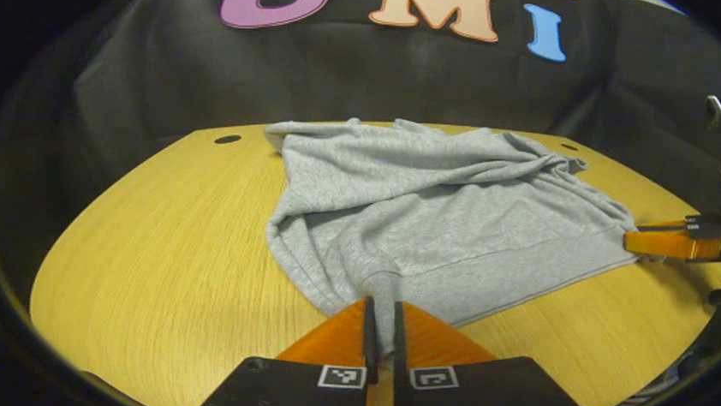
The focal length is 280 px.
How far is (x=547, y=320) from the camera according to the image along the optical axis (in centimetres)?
13.2

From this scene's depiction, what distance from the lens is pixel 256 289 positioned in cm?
17.1

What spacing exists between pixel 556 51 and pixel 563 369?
1058 millimetres

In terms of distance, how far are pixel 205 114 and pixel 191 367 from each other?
2.345 ft

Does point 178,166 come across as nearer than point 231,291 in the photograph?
No

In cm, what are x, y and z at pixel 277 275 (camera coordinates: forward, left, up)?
(18.5, 6.1, -5.8)

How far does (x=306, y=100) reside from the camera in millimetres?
652

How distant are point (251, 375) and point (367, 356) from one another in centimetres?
4.3

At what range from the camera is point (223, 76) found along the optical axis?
57.7 centimetres

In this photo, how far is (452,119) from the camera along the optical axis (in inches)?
28.70

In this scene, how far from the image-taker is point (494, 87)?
68.8cm

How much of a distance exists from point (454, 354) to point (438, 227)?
0.149m

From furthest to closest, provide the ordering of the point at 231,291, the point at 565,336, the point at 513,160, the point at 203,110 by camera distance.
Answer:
1. the point at 203,110
2. the point at 513,160
3. the point at 231,291
4. the point at 565,336

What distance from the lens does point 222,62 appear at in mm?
554

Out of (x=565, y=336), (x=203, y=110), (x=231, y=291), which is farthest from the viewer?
(x=203, y=110)

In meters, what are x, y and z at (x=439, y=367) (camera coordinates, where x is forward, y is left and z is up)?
(0.077, -0.026, -0.066)

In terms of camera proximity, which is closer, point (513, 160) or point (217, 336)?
point (217, 336)

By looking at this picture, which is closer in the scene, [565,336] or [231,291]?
[565,336]

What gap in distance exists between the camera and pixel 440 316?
14.5cm

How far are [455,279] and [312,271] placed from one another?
0.098 m

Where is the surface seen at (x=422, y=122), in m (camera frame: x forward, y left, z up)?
(0.718, -0.169, 0.255)

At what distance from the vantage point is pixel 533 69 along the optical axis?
0.667 metres

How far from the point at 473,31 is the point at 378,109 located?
1.273 feet
